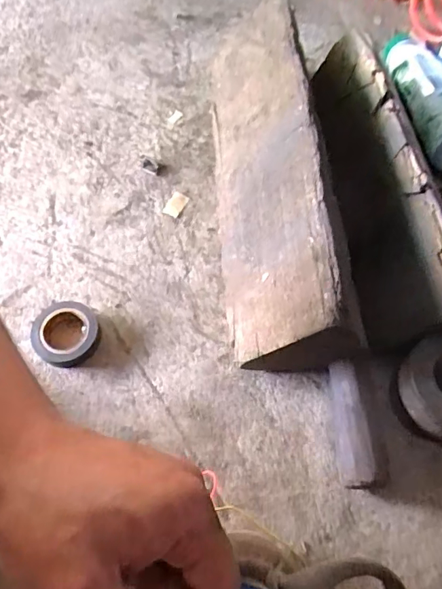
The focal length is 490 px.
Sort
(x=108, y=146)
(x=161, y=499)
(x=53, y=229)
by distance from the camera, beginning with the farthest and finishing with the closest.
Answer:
1. (x=108, y=146)
2. (x=53, y=229)
3. (x=161, y=499)

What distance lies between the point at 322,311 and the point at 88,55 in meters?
0.490

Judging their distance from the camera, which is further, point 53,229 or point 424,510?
point 53,229

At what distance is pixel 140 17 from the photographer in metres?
0.715

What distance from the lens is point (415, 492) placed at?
408 millimetres

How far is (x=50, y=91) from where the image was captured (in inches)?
24.47

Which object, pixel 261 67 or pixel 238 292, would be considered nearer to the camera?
pixel 238 292

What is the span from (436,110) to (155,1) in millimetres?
420

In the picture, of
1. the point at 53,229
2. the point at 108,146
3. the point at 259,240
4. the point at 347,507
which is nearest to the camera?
the point at 347,507

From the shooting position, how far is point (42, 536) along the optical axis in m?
0.183

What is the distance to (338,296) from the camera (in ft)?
1.206

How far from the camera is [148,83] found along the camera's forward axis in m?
0.635

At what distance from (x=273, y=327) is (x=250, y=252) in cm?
8.5

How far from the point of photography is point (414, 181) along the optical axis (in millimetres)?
432

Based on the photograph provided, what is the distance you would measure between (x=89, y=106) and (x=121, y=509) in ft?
1.768

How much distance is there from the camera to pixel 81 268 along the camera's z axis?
0.504m

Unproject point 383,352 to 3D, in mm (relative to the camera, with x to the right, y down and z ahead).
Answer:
(143, 51, 427)

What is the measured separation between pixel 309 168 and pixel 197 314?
6.76 inches

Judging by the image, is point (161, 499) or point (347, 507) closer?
point (161, 499)

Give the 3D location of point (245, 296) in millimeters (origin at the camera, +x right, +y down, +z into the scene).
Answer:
(22, 2, 450)

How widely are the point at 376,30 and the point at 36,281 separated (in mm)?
620

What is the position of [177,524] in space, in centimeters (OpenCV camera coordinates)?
(-1.7, 8.8, 18.8)

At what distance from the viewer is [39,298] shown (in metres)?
0.485
